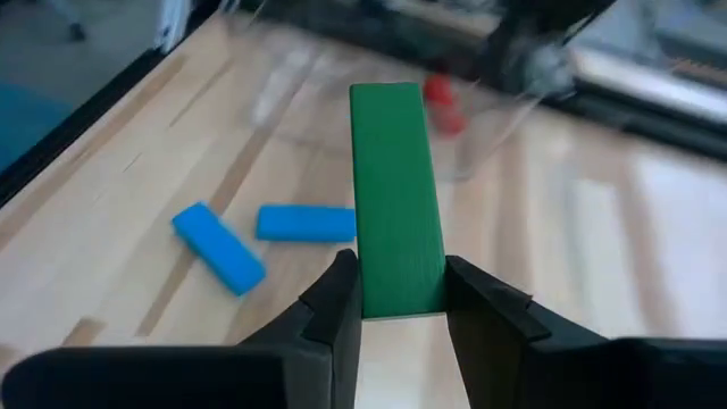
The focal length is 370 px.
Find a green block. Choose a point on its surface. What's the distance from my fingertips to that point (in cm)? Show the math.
Where the fingertips would meet: at (407, 268), depth ≈ 10.9 cm
Green block: at (398, 211), depth ≈ 10.3 cm
Forward = object depth - fingertip depth = 10.3 - 10.9 = -0.6 cm
Right of the fingertips ≈ -0.3 cm
Down from the fingertips ≈ -1.7 cm
Total distance = sqrt(forward^2 + right^2 + down^2) = sqrt((-0.6)^2 + (-0.3)^2 + (-1.7)^2) = 1.8 cm
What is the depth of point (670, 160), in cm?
44.4
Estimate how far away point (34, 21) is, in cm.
152.9
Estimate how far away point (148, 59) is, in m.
0.37
